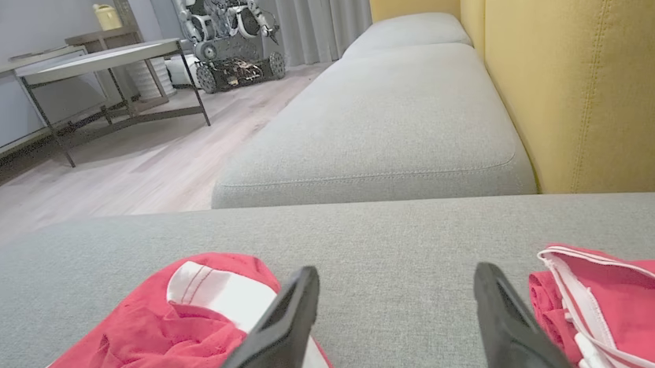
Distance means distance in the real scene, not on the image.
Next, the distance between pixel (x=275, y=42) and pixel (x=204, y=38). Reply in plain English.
The distance is about 627 millimetres.
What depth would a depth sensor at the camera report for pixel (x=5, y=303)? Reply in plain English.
Roughly 424 millimetres from the viewpoint.
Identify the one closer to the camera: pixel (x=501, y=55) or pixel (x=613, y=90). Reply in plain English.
I'd say pixel (x=613, y=90).
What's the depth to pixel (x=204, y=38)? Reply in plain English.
The camera is 3661 millimetres from pixel (x=204, y=38).
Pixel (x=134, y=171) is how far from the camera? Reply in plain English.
Pixel (x=134, y=171) sits about 1972 millimetres away.
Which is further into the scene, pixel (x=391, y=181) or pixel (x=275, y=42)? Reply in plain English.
Pixel (x=275, y=42) lies farther out.
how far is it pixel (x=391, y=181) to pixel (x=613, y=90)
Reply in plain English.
Best guess: 321 millimetres.
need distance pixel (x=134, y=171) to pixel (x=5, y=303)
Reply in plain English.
Just about 1653 millimetres.
